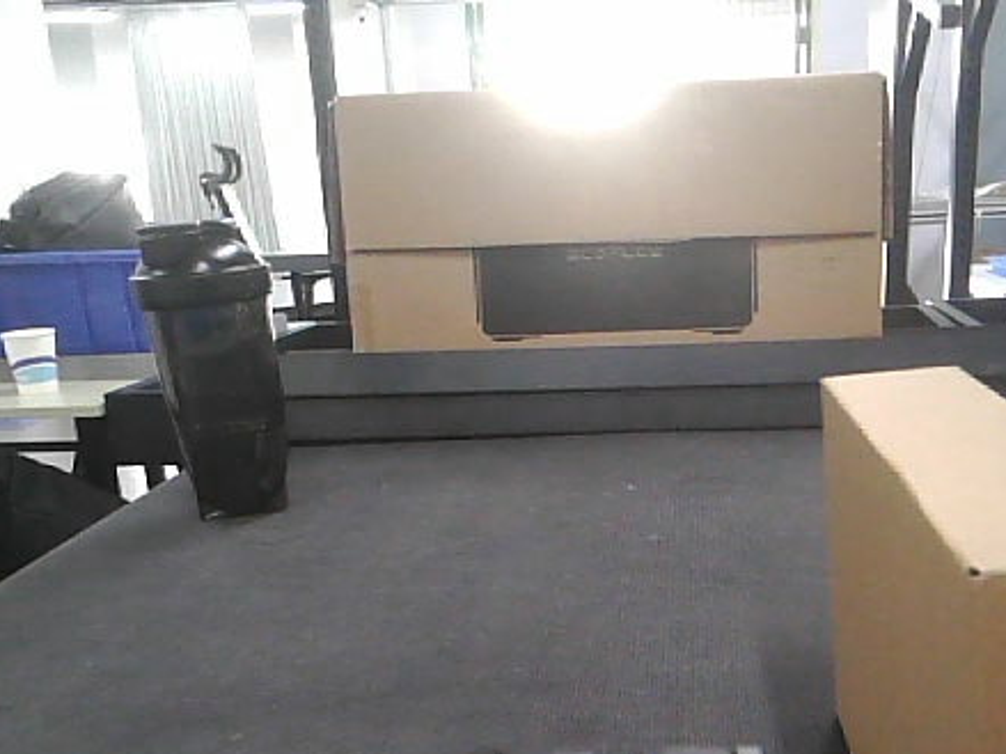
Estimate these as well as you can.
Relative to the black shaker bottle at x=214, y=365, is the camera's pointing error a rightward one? yes
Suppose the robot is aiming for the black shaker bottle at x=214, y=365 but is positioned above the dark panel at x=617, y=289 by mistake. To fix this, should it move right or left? left
